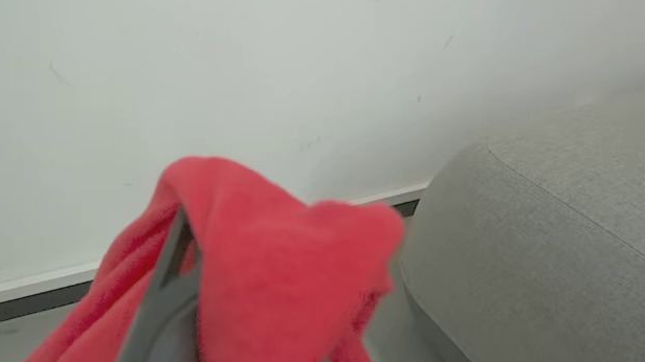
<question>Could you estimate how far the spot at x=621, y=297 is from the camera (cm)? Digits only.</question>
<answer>50.2</answer>
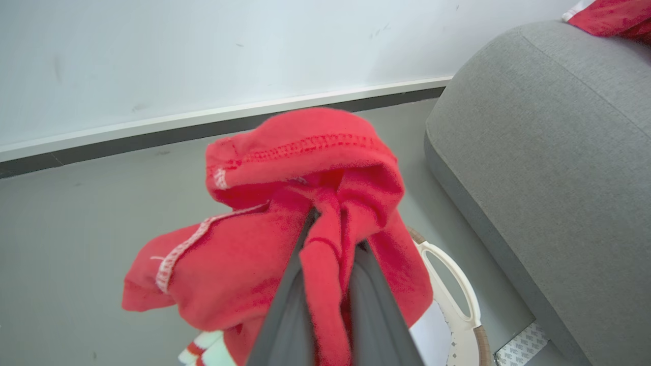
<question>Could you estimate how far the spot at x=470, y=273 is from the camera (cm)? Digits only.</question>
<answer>48.7</answer>
